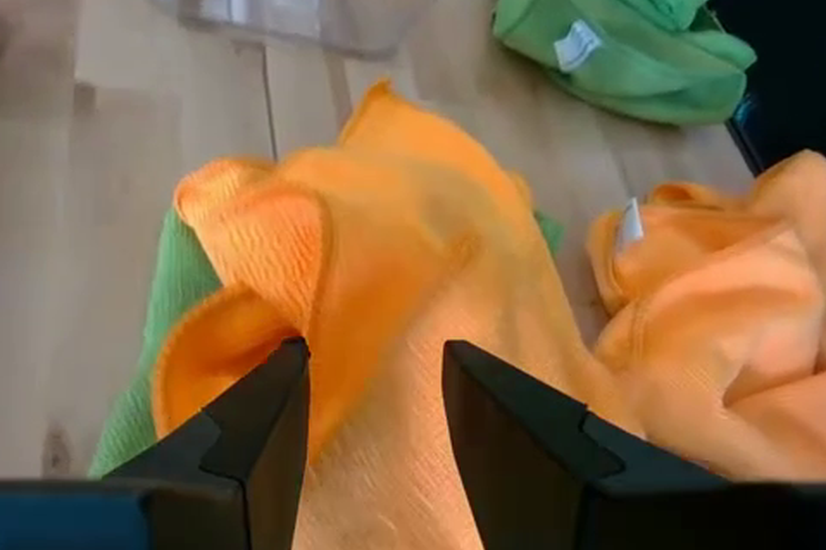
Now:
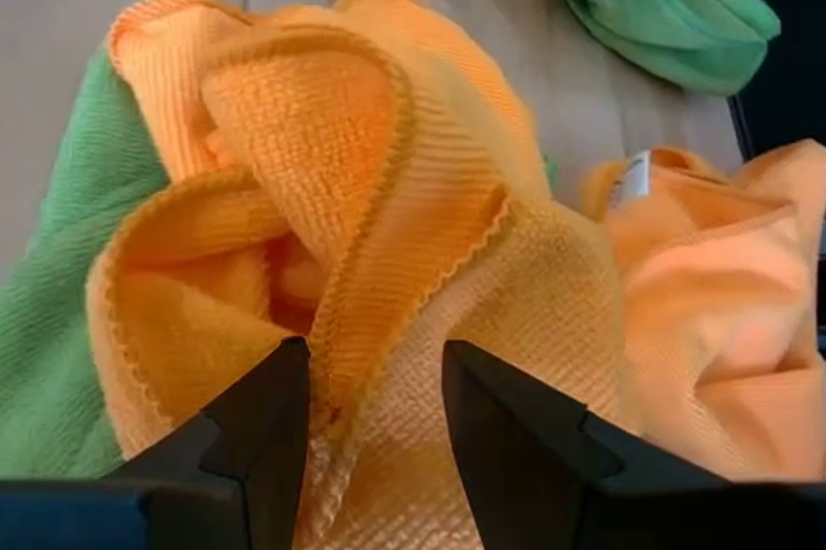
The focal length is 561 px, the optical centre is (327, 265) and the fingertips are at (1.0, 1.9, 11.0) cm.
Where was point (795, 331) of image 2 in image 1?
[820, 334]
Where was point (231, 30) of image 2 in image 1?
[256, 179]
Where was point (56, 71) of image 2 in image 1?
[142, 230]
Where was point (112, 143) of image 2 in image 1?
[186, 277]
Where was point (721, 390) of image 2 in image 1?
[758, 400]
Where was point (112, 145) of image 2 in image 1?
[187, 278]
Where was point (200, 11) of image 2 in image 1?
[236, 169]
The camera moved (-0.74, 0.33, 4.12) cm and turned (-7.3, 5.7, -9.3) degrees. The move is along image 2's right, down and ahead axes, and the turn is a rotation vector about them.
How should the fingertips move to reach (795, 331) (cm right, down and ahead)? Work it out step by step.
In image 1: (820, 334)
Lens distortion: small
Without the rotation = (820, 334) rotated by (7.3, -5.7, 9.3) degrees = (713, 327)
Disparity in x = 713 − 795 = -82 px
Pixels from centre = 713 − 327 = 386 px
Depth = (focal length × move right − pixels from centre × move ahead) ÷ disparity = (561 × (-0.74) − 386 × 4.12) ÷ (-82) = (-415.14 − 1590.32) ÷ (-82) = -2005.46 ÷ (-82) = 24.5 cm
Right of the camera ≈ 20.8 cm
Down from the camera ≈ 2.9 cm
From the fingertips = (right, down, depth) − fingertips = (20.8, 2.9, 24.5) − (1.0, 1.9, 11.0) = (19.8, 1.0, 13.5) cm
Between the fingers? no
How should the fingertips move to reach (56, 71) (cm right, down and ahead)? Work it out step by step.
In image 1: (142, 230)
Lens distortion: small
Without the rotation = (142, 230) rotated by (7.3, -5.7, 9.3) degrees = (88, 119)
Disparity in y = 119 − 71 = 48 px
Pixels from centre = 119 − 265 = -146 px
Depth = (focal length × move down − pixels from centre × move ahead) ÷ disparity = (561 × 0.33 − (-146) × 4.12) ÷ 48 = (185.13 − (-601.52)) ÷ 48 = 786.65 ÷ 48 = 16.4 cm
Right of the camera = (x − centre x) × depth ÷ focal length = (56 − 327) × 16.4 ÷ 561 = -7.9 cm
Down from the camera = (y − centre y) × depth ÷ focal length = (71 − 265) × 16.4 ÷ 561 = -5.7 cm
From the fingertips = (right, down, depth) − fingertips = (-7.9, -5.7, 16.4) − (1.0, 1.9, 11.0) = (-8.9, -7.6, 5.4) cm
Between the fingers? no
